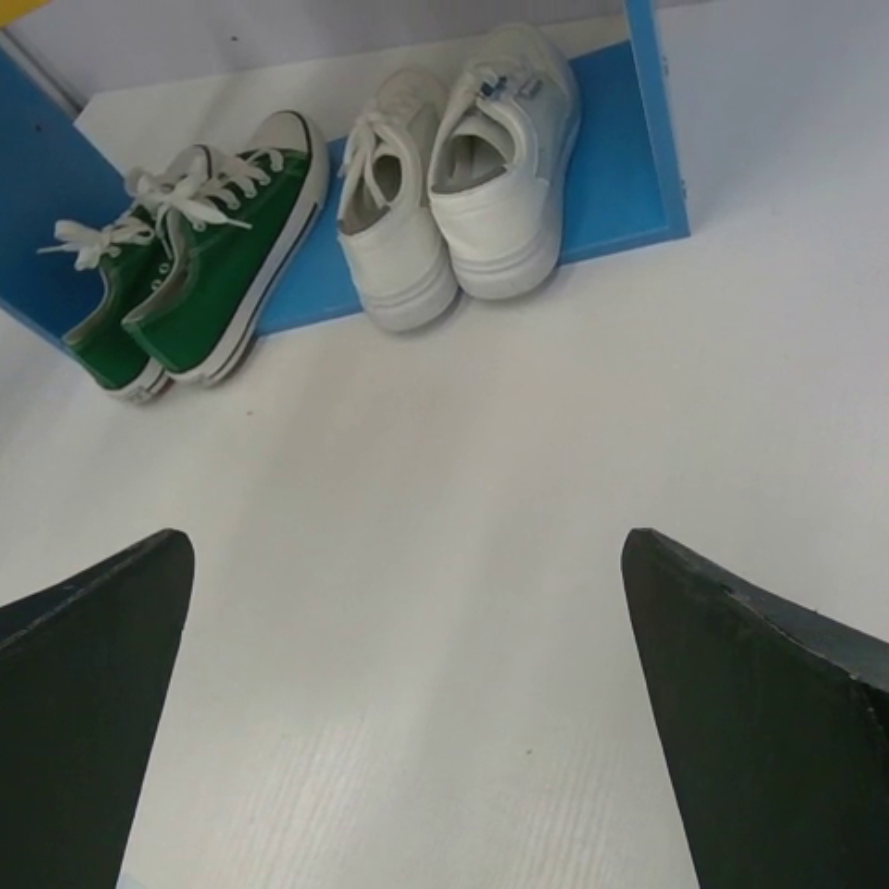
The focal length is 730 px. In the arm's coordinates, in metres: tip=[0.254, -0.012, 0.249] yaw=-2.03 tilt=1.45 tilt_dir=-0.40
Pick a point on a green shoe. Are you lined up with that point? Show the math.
Green shoe: at (195, 325)
Going straight down, the gripper lands at: (611, 747)
Gap right in the image: about -0.253 m
Gap up in the image: about 0.299 m
Image right, in the arm's axes = (cos(yaw), sin(yaw)) = (cos(-2.03), sin(-2.03)) = (-0.443, -0.896)
Image up, in the arm's axes = (-sin(yaw), cos(yaw)) = (0.896, -0.443)
Move = gap right * image right + gap up * image up = -0.253 * (-0.443, -0.896) + 0.299 * (0.896, -0.443) = (0.380, 0.094) m
Target = tip + move = (0.254, -0.012) + (0.380, 0.094) = (0.634, 0.082) m
Distance to move = sqrt(0.380^2 + 0.094^2) = 0.391 m
Lined up (within 0.02 m)? 0.391 >= 0.02, so no
